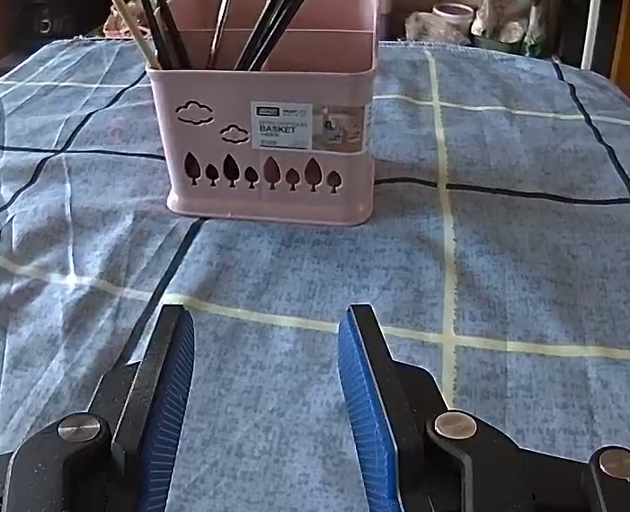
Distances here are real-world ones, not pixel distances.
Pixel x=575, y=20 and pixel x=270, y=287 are 147.4 cm apart.
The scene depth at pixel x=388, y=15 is 153.5 cm.
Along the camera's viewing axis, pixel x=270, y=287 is 32.6 cm out.
